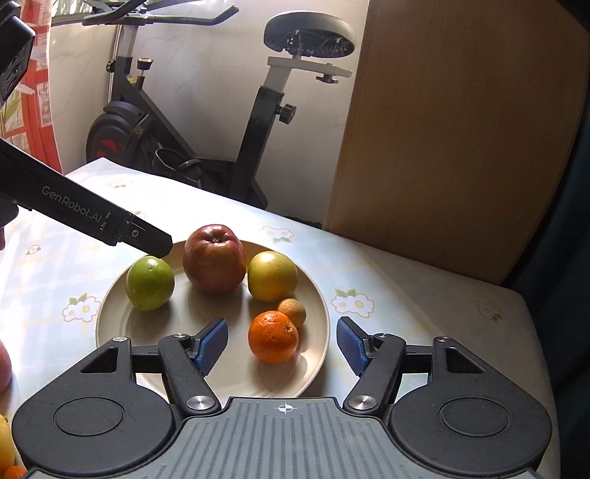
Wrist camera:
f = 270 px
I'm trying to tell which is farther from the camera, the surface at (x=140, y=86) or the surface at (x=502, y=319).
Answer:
the surface at (x=140, y=86)
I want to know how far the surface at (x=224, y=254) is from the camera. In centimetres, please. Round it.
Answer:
roughly 23cm
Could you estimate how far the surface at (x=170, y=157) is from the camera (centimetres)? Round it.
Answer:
roughly 63cm
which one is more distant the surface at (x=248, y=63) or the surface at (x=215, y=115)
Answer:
the surface at (x=215, y=115)
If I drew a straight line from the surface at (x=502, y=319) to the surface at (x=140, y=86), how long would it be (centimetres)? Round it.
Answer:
roughly 109cm
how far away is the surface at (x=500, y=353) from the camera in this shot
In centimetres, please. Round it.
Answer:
roughly 23cm
